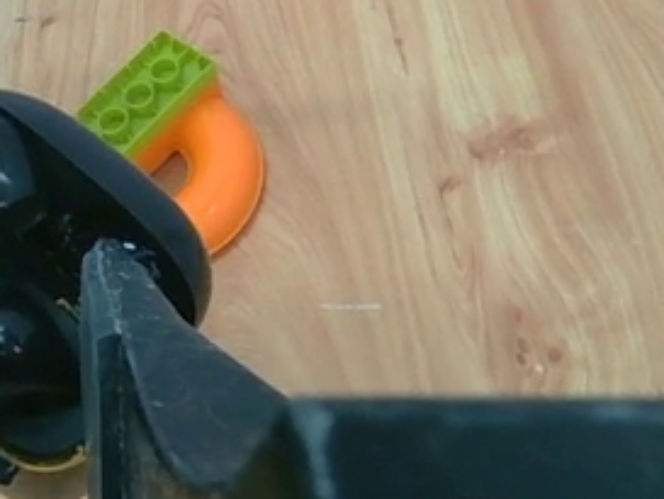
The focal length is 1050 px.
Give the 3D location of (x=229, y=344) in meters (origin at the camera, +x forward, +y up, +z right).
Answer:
(0.415, -0.037, -0.040)

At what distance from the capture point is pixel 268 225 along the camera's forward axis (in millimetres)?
439

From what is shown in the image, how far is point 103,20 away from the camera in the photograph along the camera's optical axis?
495 millimetres

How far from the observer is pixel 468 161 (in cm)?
45.0

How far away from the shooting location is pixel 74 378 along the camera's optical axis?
0.138 m

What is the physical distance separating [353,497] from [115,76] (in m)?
0.418

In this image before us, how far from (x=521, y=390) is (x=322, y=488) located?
377 millimetres

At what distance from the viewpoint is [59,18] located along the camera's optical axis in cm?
49.8

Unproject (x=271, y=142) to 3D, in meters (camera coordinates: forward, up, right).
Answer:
(0.458, 0.046, -0.026)

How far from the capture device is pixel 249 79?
1.556 feet

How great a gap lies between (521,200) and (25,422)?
323mm

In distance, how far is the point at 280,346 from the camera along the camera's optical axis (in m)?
0.415

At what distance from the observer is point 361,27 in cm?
48.4

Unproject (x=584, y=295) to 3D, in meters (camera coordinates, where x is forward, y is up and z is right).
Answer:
(0.421, -0.015, 0.088)

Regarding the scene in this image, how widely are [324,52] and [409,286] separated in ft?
0.391

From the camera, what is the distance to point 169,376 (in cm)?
9.2
